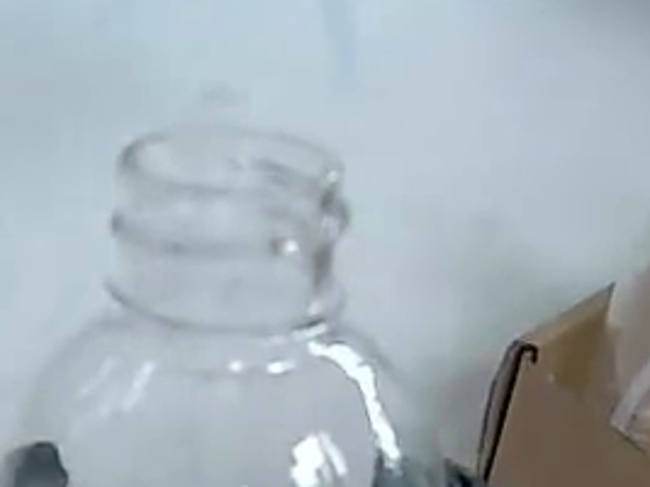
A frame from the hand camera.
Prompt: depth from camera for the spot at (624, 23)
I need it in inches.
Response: 20.5 inches.

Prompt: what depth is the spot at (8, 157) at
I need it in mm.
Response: 411 millimeters.

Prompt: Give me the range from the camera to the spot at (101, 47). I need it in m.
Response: 0.491 meters.

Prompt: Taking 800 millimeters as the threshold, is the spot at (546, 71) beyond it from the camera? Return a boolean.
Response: False

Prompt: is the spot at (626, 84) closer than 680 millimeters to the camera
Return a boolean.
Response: True

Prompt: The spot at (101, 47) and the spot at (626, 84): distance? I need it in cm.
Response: 22.5 centimeters.

